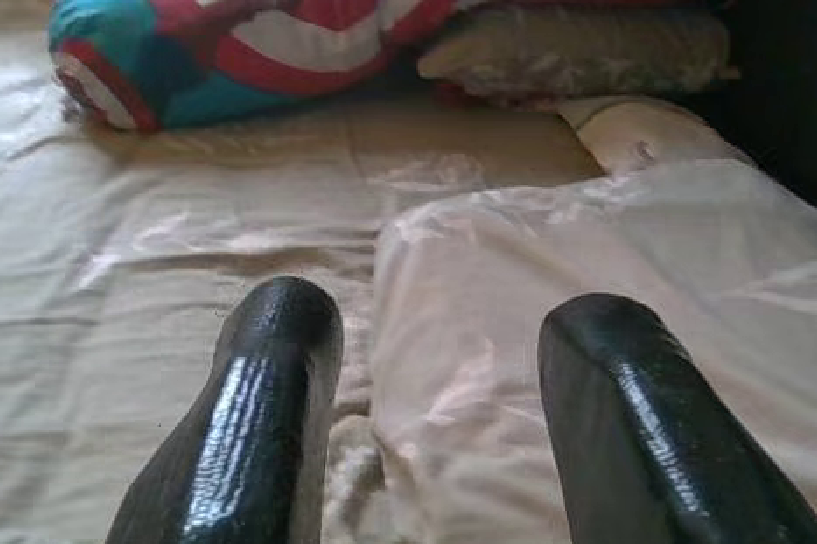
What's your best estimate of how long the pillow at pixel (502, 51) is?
About 16.2 inches
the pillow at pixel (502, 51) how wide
About 4.4 inches
